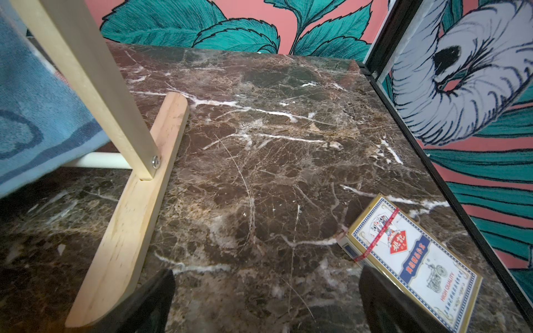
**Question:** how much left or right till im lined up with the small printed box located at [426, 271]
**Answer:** 11.9 centimetres to the right

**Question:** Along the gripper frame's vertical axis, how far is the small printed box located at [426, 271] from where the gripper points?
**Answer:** 3.5 centimetres down

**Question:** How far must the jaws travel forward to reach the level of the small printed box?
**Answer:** 3.0 centimetres

